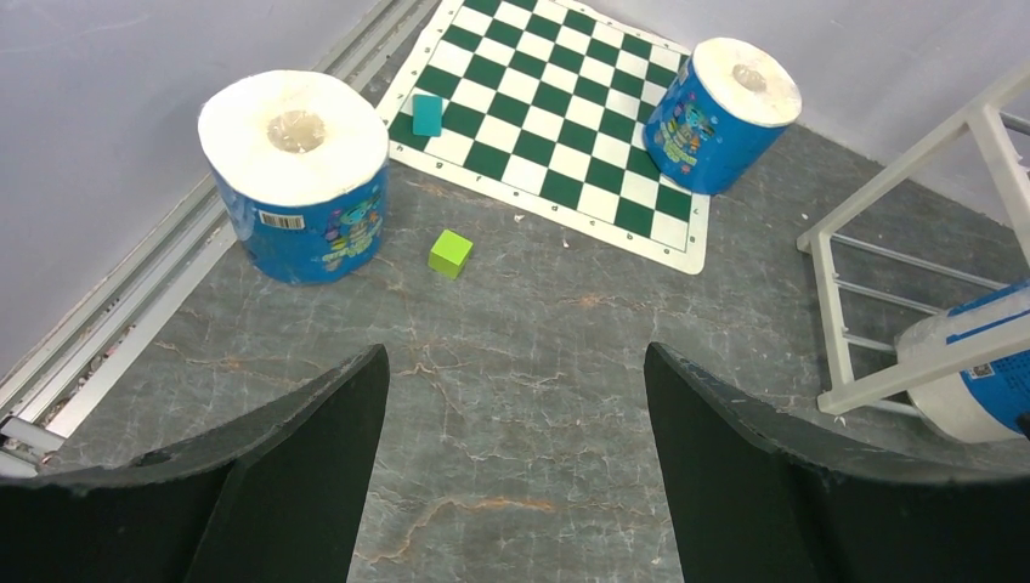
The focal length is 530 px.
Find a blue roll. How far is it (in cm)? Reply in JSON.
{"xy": [728, 108], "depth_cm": 44.9}
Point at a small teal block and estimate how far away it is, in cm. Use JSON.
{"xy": [426, 126], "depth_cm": 47.7}
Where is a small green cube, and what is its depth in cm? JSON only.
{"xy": [452, 248], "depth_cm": 40.6}
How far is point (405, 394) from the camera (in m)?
0.369
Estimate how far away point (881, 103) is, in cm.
61.6
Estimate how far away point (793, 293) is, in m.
0.509
